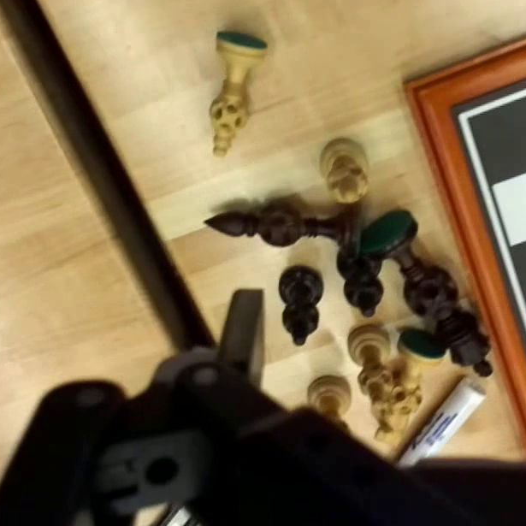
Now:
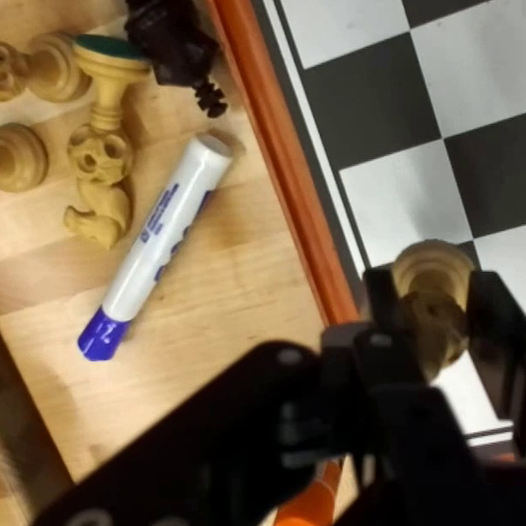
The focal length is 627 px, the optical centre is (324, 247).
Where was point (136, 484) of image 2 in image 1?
on the gripper
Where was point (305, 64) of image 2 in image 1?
out of view
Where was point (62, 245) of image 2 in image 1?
hidden
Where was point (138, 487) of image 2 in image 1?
on the gripper
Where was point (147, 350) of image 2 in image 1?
hidden
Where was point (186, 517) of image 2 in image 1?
on the gripper
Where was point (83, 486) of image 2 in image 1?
on the gripper
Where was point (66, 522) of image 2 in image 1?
on the gripper
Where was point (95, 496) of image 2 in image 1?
on the gripper
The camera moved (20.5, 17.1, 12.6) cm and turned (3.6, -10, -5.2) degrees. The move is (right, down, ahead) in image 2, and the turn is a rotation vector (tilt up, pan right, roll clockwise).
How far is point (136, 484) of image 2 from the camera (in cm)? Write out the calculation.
Match in image 1: it moves with the camera, so can't triangulate
Depth by eye ≈ 8.7 cm
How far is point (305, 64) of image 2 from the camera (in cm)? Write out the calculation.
Match in image 1: out of view, so can't triangulate
Depth by eye ≈ 23.3 cm
